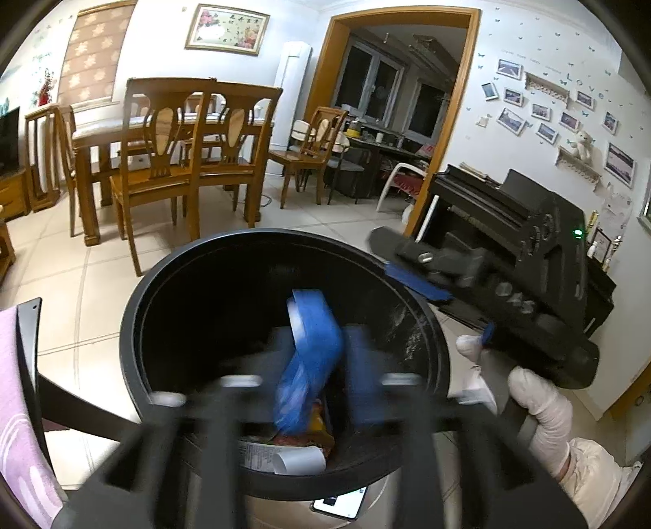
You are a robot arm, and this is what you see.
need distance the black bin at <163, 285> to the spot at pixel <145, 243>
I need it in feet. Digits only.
5.0
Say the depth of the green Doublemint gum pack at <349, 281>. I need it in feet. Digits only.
Not in view
